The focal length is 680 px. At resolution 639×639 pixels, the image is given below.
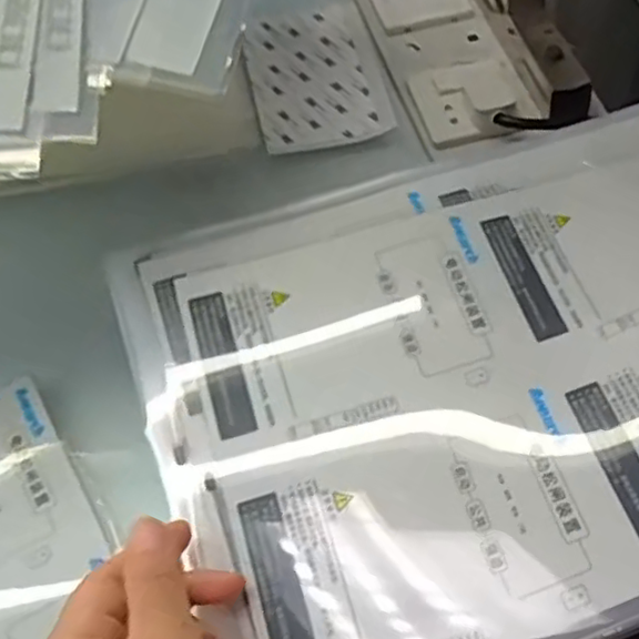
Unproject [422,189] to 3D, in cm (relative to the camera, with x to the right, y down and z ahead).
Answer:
(7.2, -8.1, 46.2)

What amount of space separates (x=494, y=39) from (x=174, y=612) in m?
0.591

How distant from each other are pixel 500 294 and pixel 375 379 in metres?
0.092

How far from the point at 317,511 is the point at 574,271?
0.682 feet

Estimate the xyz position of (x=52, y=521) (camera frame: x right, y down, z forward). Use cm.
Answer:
(-15.2, 12.6, 44.9)

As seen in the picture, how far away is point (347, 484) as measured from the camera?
351mm

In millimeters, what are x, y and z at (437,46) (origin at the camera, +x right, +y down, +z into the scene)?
(119, -245, 677)

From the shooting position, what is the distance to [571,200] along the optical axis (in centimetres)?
43.4

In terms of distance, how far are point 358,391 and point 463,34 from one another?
1.475 ft

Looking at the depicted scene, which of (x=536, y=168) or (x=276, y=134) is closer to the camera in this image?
(x=536, y=168)

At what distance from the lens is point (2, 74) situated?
1.377 ft

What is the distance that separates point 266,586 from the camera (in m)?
0.329

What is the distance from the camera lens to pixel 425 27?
69.2cm

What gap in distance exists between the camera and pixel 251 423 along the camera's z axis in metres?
0.386

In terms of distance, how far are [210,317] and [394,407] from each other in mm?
125

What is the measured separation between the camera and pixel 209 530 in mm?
351

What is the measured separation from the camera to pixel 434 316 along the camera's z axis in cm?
40.2

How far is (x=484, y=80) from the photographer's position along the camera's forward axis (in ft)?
2.040

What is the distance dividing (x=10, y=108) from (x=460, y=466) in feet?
0.937
